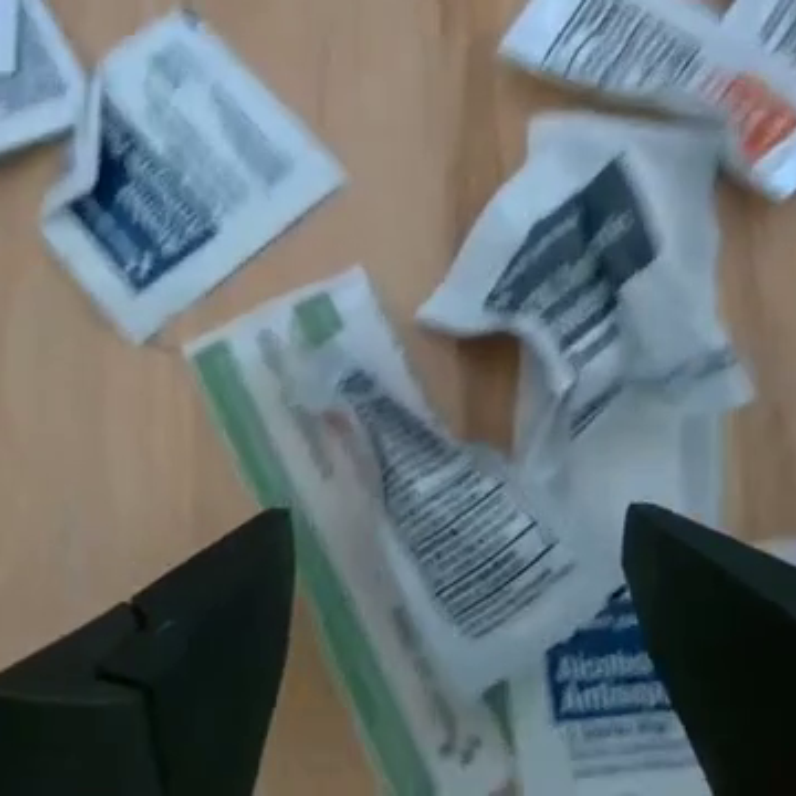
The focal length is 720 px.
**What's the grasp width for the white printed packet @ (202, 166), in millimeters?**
About 50mm.

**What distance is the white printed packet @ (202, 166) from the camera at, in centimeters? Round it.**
About 13cm.

